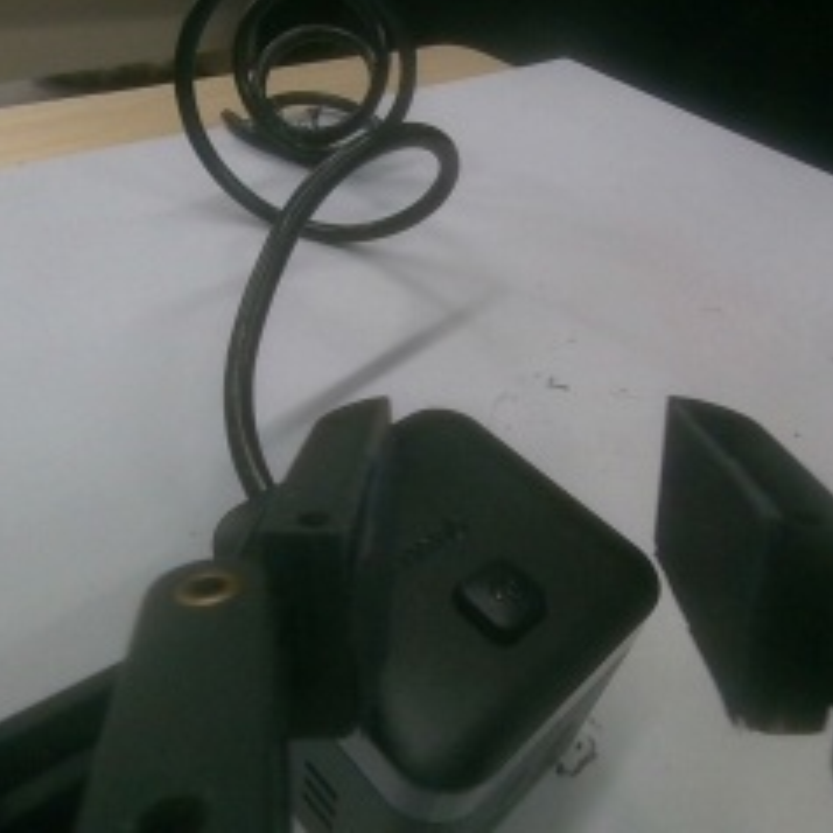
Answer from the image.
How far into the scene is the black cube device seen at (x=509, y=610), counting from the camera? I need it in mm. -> 121
